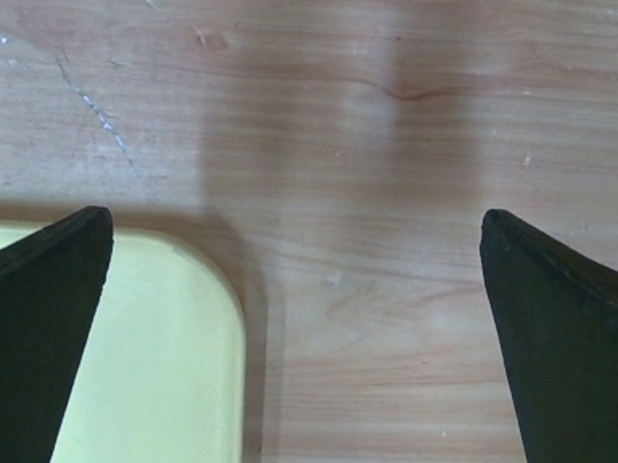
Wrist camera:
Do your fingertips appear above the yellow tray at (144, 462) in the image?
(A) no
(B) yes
(B) yes
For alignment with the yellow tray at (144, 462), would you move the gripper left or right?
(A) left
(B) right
(A) left
